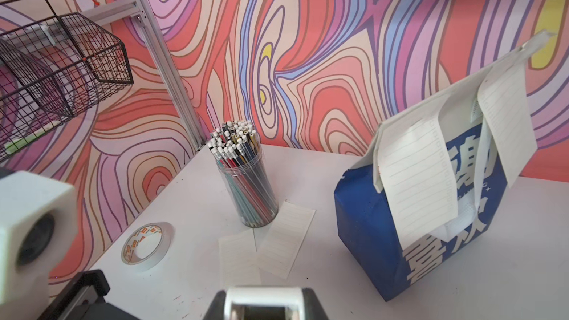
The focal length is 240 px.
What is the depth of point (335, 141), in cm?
60.0
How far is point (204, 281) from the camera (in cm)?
43.0
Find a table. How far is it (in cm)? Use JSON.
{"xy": [496, 286], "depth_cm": 32.7}
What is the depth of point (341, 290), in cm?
36.8
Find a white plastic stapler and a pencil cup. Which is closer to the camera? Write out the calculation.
White plastic stapler: pixel (259, 296), depth ≈ 8.7 cm
Pencil cup: pixel (251, 188), depth ≈ 42.6 cm
Compare the depths: 8.7 < 42.6
Closer: white plastic stapler
